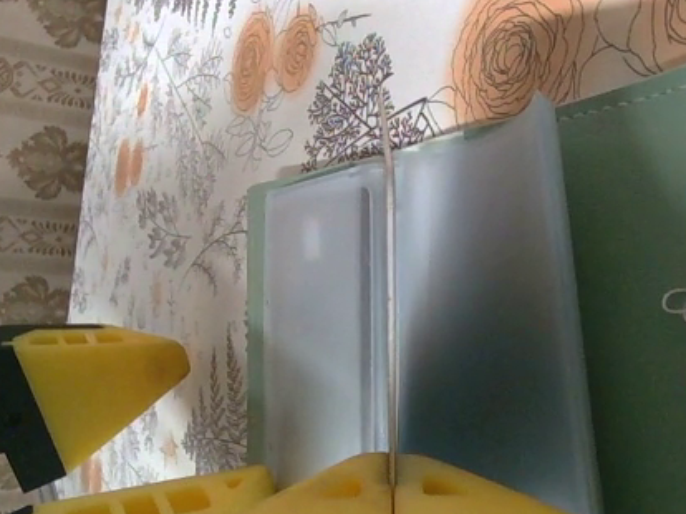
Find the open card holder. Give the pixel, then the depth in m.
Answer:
(661, 257), 0.088 m

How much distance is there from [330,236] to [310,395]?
0.042 metres

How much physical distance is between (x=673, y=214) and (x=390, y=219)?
0.059 metres

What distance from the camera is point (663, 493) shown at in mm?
86

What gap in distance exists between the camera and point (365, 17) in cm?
18.0

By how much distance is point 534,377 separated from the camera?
0.097 meters

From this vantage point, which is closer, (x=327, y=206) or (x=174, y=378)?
(x=327, y=206)

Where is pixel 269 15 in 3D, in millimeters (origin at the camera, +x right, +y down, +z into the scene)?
(-27, -90, 240)

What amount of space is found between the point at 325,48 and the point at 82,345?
144 mm

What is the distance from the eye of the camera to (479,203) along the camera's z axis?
10.9 cm

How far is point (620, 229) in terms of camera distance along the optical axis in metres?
0.094

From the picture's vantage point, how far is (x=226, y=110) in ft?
0.891

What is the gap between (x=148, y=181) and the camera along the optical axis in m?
0.375

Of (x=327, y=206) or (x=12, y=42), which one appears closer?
(x=327, y=206)

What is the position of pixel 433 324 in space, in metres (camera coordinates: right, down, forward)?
(0.017, 0.012, 0.118)

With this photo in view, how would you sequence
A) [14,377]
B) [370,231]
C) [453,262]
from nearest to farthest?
1. [453,262]
2. [370,231]
3. [14,377]

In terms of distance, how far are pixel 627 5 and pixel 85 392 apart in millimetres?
229

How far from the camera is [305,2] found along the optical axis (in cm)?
21.4
